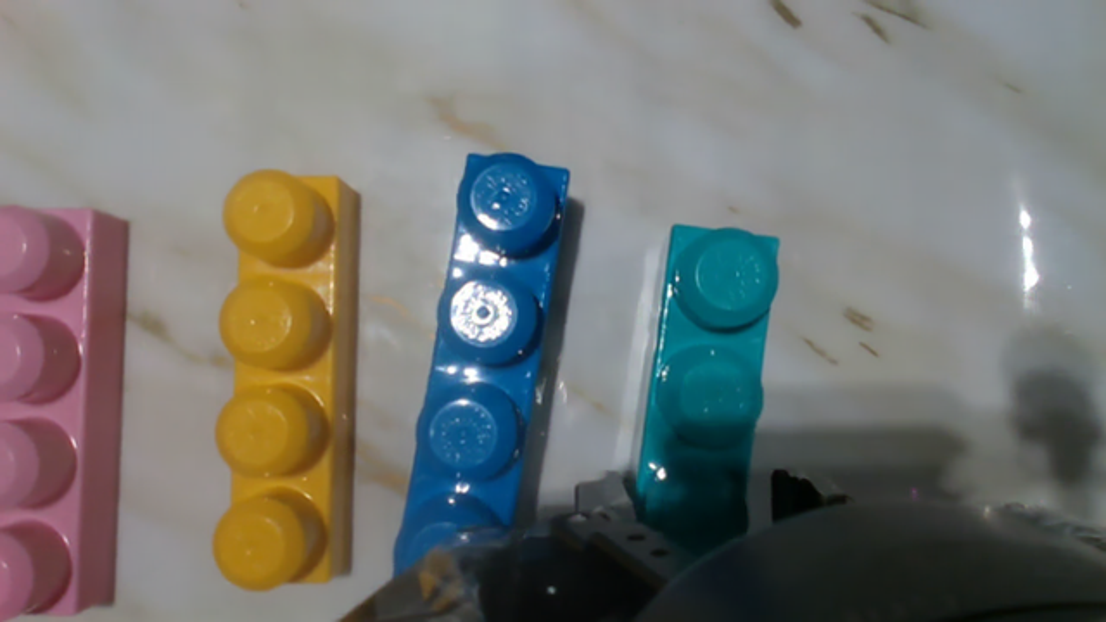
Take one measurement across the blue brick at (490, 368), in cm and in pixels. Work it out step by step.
Real size ≈ 3.0 cm
Edges: (434, 358), (537, 377)
Size in the image = √((537 - 434)² + (377 - 358)²) = 105 px
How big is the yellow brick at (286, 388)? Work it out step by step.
Real size ≈ 11.7 cm
Edges: (280, 582), (293, 176)
Size in the image = √((293 - 280)² + (582 - 176)²) = 406 px
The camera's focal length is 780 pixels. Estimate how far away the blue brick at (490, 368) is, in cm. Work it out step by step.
Distance = focal length · real size / size in the image = 780 · 3.0 / 105 = 22.3 cm
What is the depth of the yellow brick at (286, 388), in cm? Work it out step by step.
Distance = focal length · real size / size in the image = 780 · 11.7 / 406 = 22.5 cm
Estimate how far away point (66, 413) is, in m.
0.242
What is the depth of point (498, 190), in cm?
20.8
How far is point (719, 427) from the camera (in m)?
0.203
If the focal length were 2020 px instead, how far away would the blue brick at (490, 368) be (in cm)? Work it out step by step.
Distance = focal length · real size / size in the image = 2020 · 3.0 / 105 = 57.7 cm
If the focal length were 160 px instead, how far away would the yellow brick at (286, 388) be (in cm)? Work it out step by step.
Distance = focal length · real size / size in the image = 160 · 11.7 / 406 = 4.6 cm
